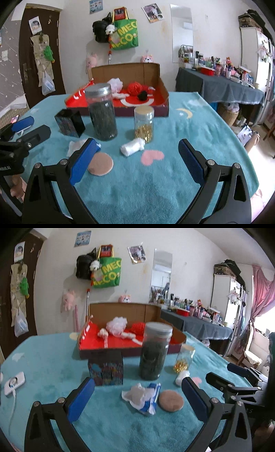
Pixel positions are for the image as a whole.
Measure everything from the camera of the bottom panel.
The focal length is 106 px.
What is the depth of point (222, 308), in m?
1.328
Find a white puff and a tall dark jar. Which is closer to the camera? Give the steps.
White puff: at (116, 325), depth ≈ 43.2 cm
Tall dark jar: at (155, 350), depth ≈ 20.6 cm
Comparison: 20.6 < 43.2
Answer: tall dark jar
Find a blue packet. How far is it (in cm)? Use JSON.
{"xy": [143, 396], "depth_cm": 18.1}
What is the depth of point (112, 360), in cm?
19.2
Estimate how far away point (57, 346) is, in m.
0.331
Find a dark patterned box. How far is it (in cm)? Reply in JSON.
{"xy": [106, 368], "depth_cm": 19.2}
